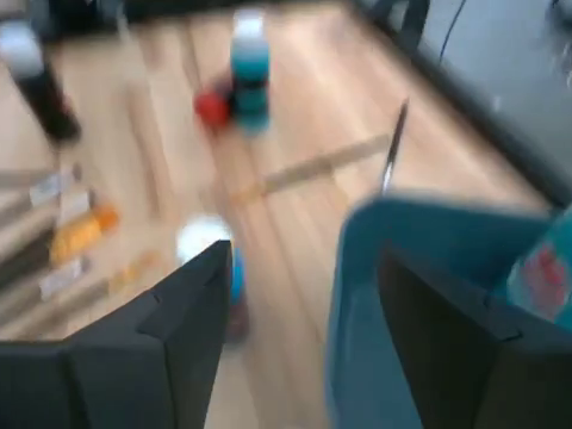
<question>Euclidean distance, fingertips → the light-blue bottle seen at (249, 49)? Round it.</question>
<answer>26 cm</answer>
<question>Say whether I should move up or down, in my camera's view, to point at the white cap seen at (17, 42).</question>
<answer>up</answer>
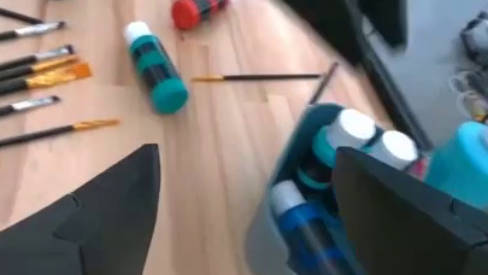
<question>Euclidean distance, fingertips → the teal bottle seen at (478, 171)? Round it.</question>
<answer>18 cm</answer>
<question>Say whether I should move up or down, in my camera's view, to point at the red bottle seen at (194, 9).</question>
<answer>up</answer>
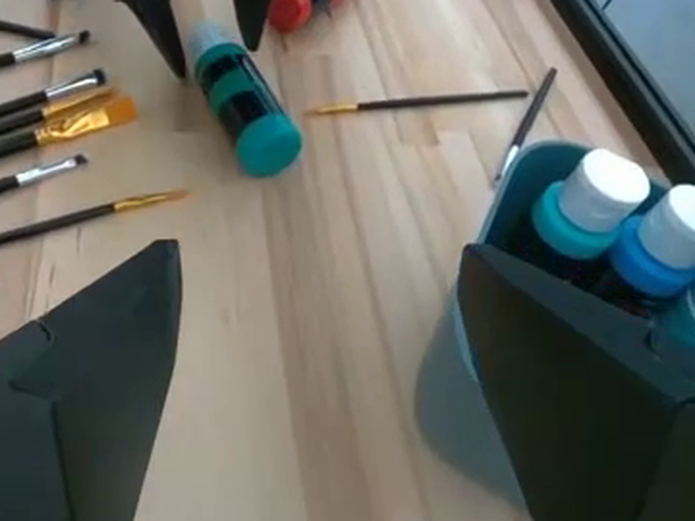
<question>Euclidean distance, fingertips → the white cap seen at (688, 228)? Round it.</question>
<answer>19 cm</answer>
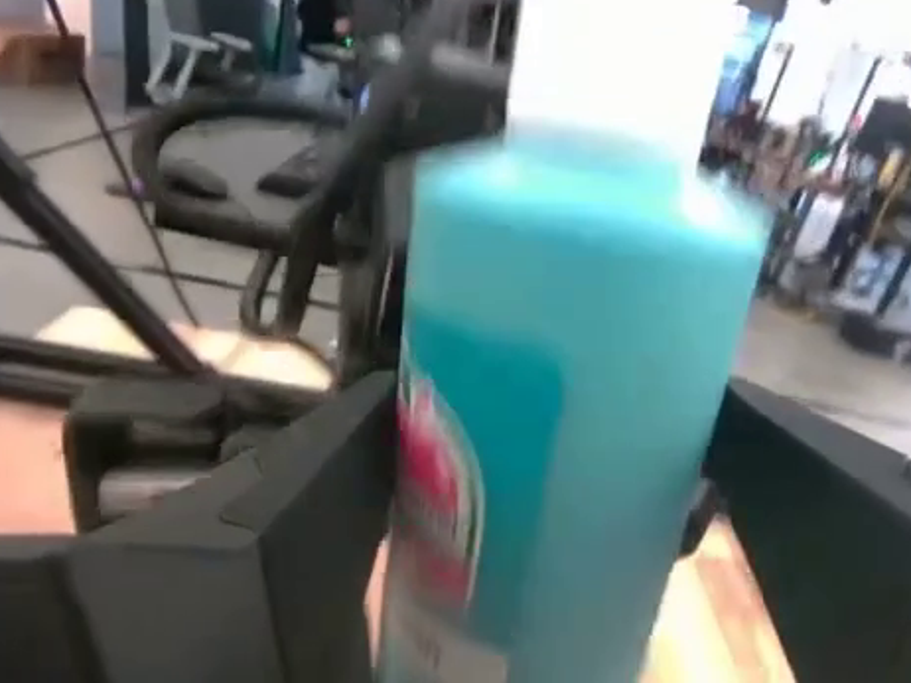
<question>Euclidean distance, fingertips → the white cap seen at (626, 32)? Round it.</question>
<answer>6 cm</answer>
